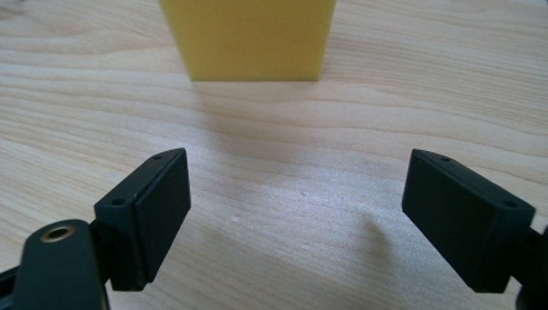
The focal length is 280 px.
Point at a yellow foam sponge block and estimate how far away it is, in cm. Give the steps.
Pixel: (248, 40)
Endpoints: (176, 40), (326, 40)
Size in pixels = 326 - 176 = 150 px
True size ≈ 6.7 cm
Depth = focal length × true size / size in pixels = 280 × 6.7 / 150 = 12.5 cm
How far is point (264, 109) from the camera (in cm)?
14.2
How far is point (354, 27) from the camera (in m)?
0.17
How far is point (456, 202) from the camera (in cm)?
7.3
